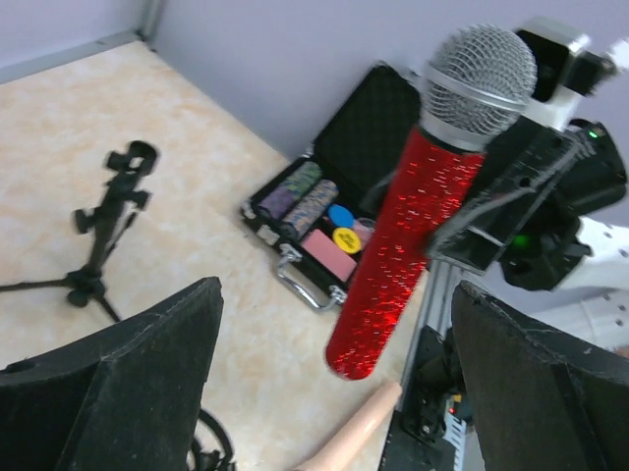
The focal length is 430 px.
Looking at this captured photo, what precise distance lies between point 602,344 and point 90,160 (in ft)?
2.288

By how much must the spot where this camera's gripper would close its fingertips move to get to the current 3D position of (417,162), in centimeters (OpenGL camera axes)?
(4.5, 5.6, -6.2)

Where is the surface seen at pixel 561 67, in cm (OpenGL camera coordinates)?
(15.6, 10.6, -25.9)

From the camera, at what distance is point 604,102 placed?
0.610m

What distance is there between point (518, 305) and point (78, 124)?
2.886 ft

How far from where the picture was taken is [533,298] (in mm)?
865

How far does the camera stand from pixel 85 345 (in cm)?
9.0

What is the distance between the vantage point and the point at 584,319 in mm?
504

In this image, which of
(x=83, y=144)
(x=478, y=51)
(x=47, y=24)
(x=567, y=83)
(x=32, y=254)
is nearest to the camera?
(x=478, y=51)

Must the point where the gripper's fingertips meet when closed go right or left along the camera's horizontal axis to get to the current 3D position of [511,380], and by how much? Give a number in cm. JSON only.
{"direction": "right", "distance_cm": 3.8}

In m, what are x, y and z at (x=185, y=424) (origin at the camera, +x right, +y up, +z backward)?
(-0.035, -0.052, -0.117)

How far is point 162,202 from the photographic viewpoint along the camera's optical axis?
61.0 cm

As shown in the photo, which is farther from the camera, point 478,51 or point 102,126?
point 102,126

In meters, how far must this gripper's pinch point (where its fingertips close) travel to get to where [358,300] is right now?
0.121

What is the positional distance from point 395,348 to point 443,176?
1.705 feet

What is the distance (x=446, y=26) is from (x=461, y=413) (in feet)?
2.007

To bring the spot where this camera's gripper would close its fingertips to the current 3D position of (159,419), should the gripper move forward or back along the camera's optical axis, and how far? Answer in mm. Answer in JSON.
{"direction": "back", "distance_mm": 48}

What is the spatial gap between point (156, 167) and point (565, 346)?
0.637 meters

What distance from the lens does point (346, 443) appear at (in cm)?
50.9

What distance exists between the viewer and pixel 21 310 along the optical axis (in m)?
0.444

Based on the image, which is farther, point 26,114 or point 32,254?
point 26,114

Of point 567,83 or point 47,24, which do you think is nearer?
point 567,83

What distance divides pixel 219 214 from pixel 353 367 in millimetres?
419

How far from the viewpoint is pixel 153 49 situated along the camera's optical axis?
857mm

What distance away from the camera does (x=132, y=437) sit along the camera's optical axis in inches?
3.43

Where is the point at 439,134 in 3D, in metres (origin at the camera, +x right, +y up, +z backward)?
(0.060, 0.048, -0.199)

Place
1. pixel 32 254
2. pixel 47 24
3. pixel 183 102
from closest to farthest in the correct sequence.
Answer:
pixel 32 254, pixel 47 24, pixel 183 102
